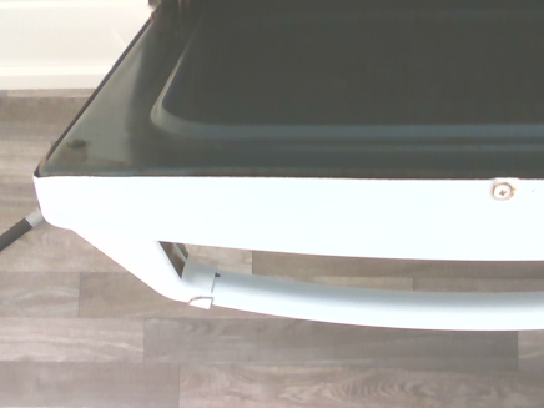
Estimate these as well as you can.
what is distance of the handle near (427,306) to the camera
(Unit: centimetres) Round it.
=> 45 centimetres
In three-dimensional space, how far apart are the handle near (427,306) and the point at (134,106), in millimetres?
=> 219 millimetres
